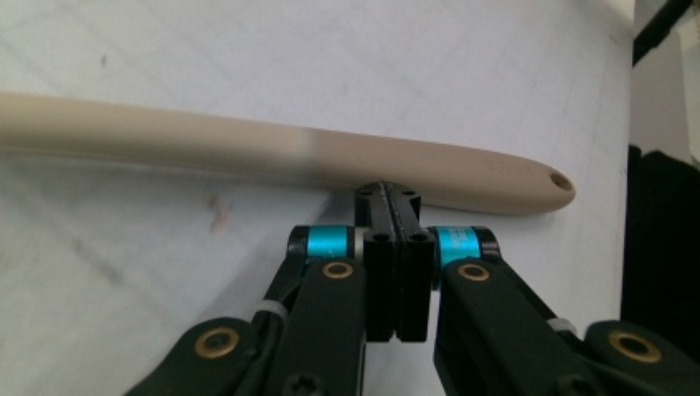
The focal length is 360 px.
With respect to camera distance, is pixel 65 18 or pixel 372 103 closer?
pixel 65 18

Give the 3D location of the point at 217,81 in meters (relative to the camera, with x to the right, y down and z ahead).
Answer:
(-0.043, -0.037, 0.115)

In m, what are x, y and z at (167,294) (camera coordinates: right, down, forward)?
(-0.043, 0.023, 0.084)

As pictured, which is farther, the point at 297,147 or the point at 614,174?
the point at 614,174

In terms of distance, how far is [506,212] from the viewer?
13.9cm

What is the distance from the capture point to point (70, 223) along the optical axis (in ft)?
0.268

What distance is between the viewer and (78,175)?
0.086m

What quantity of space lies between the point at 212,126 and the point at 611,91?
285 mm

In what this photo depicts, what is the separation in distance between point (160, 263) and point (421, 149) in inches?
3.11

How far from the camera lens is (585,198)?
181 millimetres

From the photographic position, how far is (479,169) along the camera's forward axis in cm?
12.6

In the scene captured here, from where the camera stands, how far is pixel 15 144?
7.3 centimetres

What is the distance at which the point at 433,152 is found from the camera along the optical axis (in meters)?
0.116

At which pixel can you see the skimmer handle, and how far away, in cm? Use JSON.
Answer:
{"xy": [248, 149], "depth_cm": 8.4}

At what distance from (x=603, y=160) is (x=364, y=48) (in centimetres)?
15.6

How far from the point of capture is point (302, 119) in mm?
123

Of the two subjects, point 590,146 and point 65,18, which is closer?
point 65,18

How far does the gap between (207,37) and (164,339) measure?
0.095 meters
